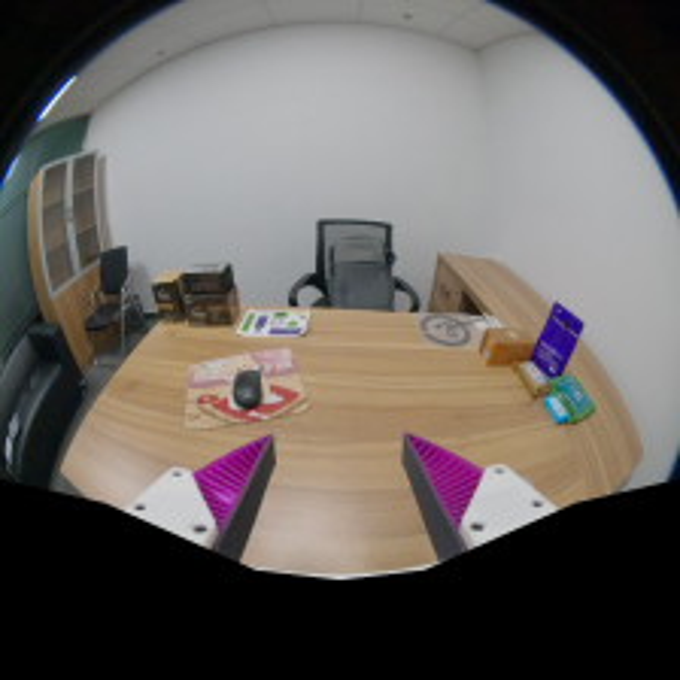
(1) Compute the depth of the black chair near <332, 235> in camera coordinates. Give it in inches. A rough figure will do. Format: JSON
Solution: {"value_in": 55}
